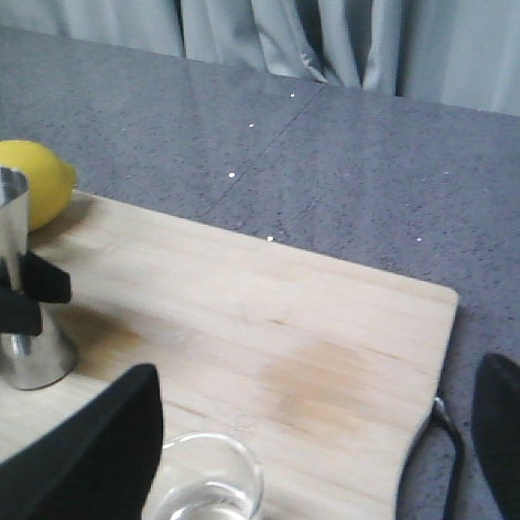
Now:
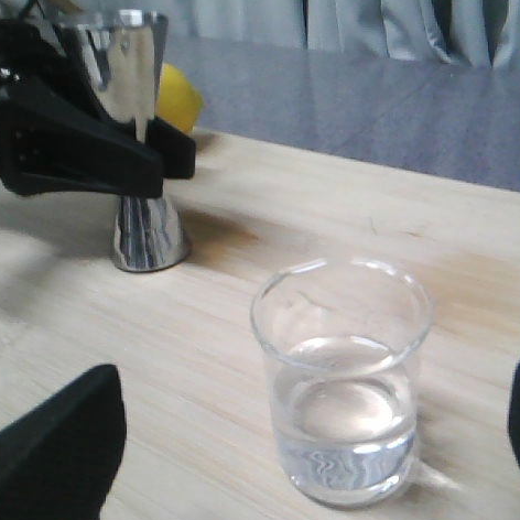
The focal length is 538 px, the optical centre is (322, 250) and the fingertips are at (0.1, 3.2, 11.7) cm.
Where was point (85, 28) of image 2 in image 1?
out of view
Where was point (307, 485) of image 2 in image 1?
out of view
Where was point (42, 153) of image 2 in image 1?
out of view
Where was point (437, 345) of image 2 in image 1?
[291, 448]
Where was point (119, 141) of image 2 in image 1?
out of view
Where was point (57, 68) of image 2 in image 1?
out of view
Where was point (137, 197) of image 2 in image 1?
[19, 333]
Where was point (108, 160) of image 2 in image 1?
out of view
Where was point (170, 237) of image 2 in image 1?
[56, 354]
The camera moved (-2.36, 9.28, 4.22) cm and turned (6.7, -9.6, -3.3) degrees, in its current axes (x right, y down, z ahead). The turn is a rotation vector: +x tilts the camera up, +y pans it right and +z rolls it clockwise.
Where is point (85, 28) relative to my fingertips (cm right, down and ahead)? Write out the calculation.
Match in image 1: out of view, so can't triangulate
Estimated depth ≈ 21.5 cm
Right of the camera = (x − centre x) × depth / focal length = (85 − 322) × 21.5 / 538 = -9.5 cm
Down from the camera = (y − centre y) × depth / focal length = (28 − 250) × 21.5 / 538 = -8.9 cm
Offset = (right, down, depth) − fingertips = (-9.5, -8.9, 21.5) − (0.1, 3.2, 11.7) = (-9.6, -12.1, 9.8) cm
Would closing now pinch that exact spot? no
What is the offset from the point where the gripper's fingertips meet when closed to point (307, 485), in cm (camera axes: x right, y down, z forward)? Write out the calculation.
Match in image 1: out of view, so can't triangulate
Estimated depth ≈ 16.8 cm
Right of the camera = (x − centre x) × depth / focal length = (307 − 322) × 16.8 / 538 = -0.5 cm
Down from the camera = (y − centre y) × depth / focal length = (485 − 250) × 16.8 / 538 = 7.3 cm
Offset = (right, down, depth) − fingertips = (-0.5, 7.3, 16.8) − (0.1, 3.2, 11.7) = (-0.6, 4.1, 5.1) cm
Would closing now pinch that exact spot? no
